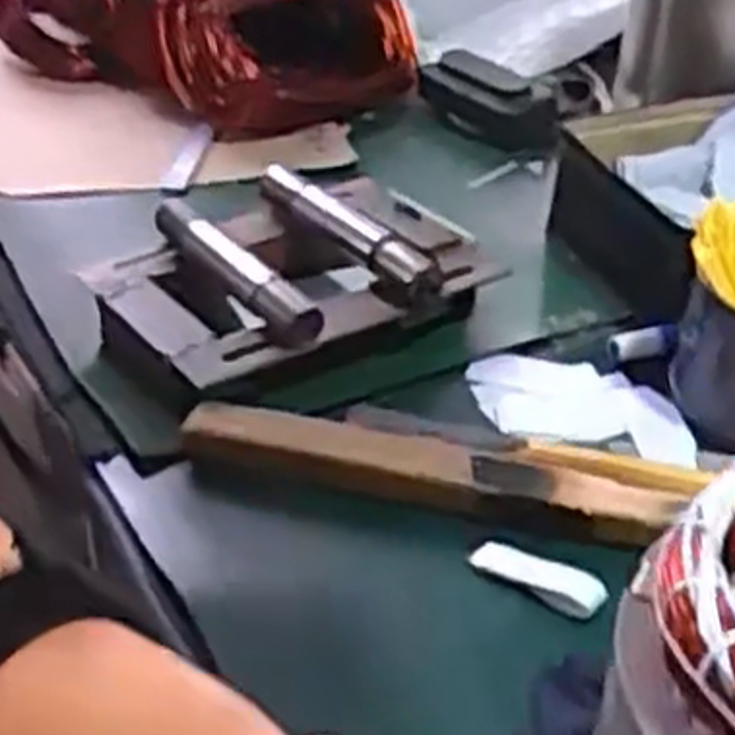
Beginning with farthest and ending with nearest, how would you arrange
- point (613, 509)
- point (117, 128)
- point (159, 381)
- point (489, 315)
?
1. point (117, 128)
2. point (489, 315)
3. point (159, 381)
4. point (613, 509)

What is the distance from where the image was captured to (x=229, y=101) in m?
0.955

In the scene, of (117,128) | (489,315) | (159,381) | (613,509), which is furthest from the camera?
(117,128)

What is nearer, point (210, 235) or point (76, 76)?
point (210, 235)

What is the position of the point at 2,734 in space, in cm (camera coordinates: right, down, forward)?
(-7.9, 7.9, 29.1)

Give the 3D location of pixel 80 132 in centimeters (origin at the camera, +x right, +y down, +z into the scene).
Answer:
(-20.8, -17.0, 98.4)

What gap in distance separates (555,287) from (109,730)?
524mm

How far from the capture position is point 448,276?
2.445 feet

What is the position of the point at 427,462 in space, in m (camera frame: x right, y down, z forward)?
(0.028, 0.044, 0.627)

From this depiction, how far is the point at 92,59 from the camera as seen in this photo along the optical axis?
1016 millimetres

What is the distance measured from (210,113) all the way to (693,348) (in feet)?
1.399

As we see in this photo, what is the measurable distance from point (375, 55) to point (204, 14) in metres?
0.137

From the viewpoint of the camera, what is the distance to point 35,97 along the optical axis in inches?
40.40

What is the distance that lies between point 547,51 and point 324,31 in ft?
0.604

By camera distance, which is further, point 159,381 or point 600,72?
point 600,72

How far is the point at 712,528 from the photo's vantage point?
0.371 m

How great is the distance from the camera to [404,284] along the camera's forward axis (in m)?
0.705

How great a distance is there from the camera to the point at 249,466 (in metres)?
0.644

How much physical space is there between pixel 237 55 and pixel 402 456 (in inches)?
15.83

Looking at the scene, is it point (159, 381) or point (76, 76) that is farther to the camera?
point (76, 76)

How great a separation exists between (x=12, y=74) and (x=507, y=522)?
61.1 cm

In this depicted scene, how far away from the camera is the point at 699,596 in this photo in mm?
343

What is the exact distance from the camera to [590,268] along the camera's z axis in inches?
32.60
